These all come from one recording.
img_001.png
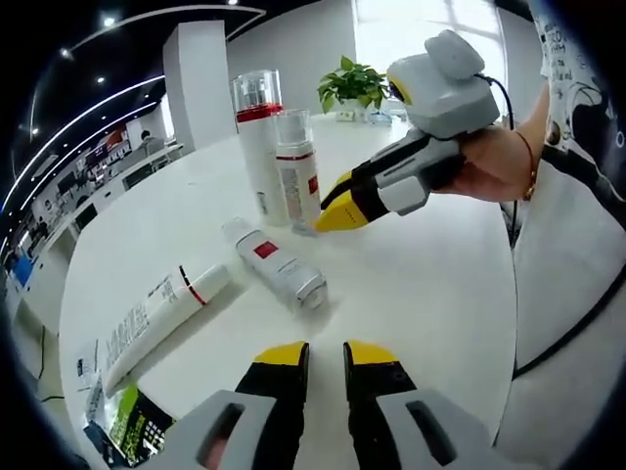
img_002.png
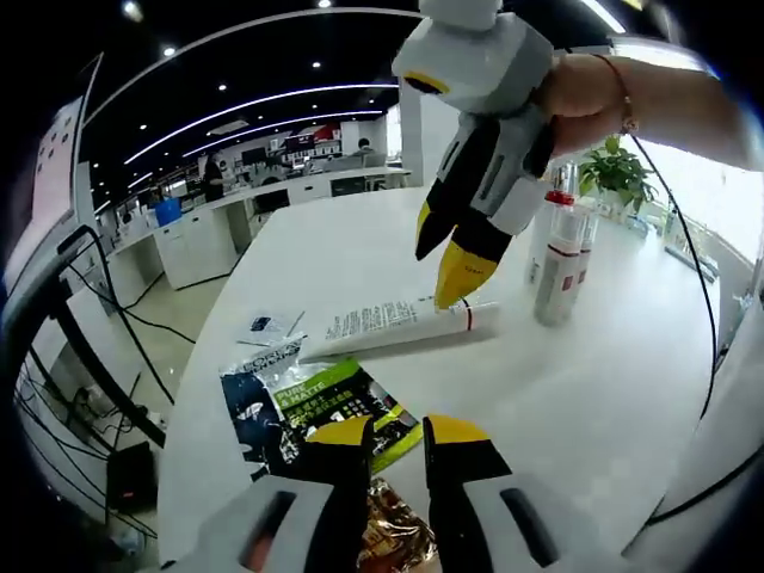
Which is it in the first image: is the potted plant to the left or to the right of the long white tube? Right
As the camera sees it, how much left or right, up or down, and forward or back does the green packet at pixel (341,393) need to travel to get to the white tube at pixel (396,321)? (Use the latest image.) 4.3 centimeters to the right / 5.2 centimeters up / 3.5 centimeters forward
